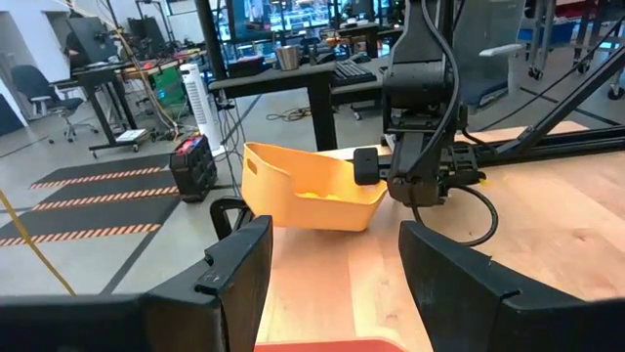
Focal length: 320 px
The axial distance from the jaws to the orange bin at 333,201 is 29.5 centimetres.
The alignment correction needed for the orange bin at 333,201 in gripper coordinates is 1.3 centimetres to the right and 11.9 centimetres down.
